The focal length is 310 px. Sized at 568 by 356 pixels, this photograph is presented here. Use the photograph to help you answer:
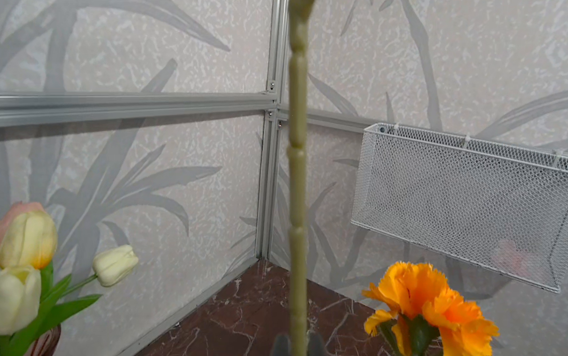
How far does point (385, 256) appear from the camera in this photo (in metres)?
0.71

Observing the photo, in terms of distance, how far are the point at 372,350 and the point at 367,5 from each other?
630mm

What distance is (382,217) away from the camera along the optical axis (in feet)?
2.02

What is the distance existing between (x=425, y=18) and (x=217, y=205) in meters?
0.55

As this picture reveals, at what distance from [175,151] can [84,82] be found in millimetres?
180

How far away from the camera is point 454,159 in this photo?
570mm

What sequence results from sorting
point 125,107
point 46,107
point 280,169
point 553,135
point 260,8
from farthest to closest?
point 280,169 → point 260,8 → point 553,135 → point 125,107 → point 46,107

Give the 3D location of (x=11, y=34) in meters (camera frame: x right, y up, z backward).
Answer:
(-0.293, 0.145, -0.354)

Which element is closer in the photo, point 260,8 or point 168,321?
point 168,321

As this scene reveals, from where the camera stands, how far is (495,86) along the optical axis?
1.769 ft

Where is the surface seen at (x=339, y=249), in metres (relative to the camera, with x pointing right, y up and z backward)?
(0.139, -0.165, -0.776)

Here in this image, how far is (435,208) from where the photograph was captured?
61.8 centimetres

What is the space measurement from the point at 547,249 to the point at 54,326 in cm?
68.8

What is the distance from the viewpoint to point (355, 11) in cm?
64.1

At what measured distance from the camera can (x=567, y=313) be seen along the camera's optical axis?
0.55 metres

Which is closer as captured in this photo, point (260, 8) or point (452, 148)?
point (452, 148)

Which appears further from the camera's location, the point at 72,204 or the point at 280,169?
the point at 280,169

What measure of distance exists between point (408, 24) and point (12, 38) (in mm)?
602

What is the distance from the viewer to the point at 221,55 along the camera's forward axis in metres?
0.62

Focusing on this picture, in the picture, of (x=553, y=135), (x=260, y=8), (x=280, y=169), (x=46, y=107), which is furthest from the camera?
(x=280, y=169)

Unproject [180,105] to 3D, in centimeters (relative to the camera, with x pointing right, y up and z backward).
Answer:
(-16.4, 10.9, -51.3)

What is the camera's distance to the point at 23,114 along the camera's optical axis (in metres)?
0.34

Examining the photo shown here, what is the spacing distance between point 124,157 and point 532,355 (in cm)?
82.0
